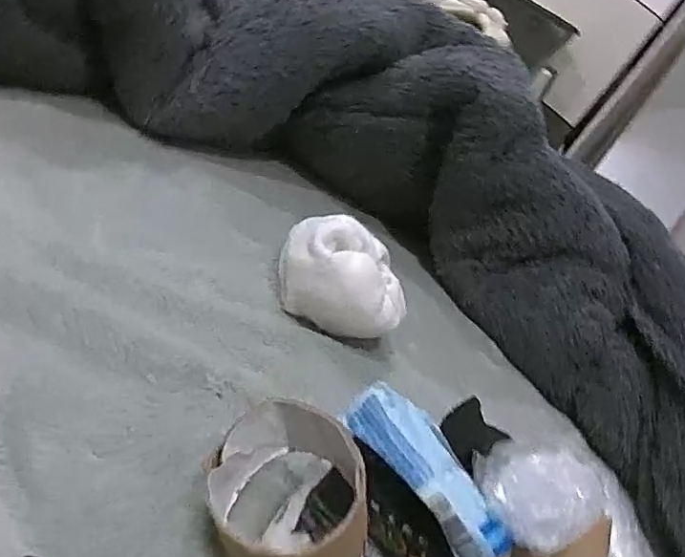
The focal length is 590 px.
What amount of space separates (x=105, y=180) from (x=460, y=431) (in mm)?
200

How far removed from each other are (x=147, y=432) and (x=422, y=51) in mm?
341

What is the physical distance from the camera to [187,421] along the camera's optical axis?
17.5 centimetres

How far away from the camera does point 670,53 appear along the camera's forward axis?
1904mm

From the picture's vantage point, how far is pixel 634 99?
6.563ft

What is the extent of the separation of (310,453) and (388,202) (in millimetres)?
287

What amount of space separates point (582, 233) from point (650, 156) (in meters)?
2.15

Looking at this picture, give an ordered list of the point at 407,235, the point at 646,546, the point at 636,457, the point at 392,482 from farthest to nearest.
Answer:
1. the point at 407,235
2. the point at 636,457
3. the point at 646,546
4. the point at 392,482

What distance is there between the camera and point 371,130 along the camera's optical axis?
39.1 cm

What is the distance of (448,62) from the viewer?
1.210 ft

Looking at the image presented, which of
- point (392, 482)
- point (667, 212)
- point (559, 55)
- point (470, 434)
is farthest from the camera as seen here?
point (667, 212)

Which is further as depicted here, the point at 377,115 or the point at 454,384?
the point at 377,115

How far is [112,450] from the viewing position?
0.489ft

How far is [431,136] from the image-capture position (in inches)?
15.31

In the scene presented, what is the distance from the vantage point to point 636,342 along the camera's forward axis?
1.199 ft

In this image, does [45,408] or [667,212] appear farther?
[667,212]

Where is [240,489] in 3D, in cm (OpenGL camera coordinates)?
(-2.9, -6.0, -15.8)

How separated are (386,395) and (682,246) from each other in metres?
2.45

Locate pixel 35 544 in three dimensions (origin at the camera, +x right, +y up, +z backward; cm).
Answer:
(-7.2, -6.0, -11.4)

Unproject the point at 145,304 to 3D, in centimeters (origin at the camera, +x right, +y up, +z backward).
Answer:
(-7.2, -0.8, -20.9)

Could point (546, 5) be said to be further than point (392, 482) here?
Yes

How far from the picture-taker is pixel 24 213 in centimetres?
21.1

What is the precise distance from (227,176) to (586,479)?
265 mm
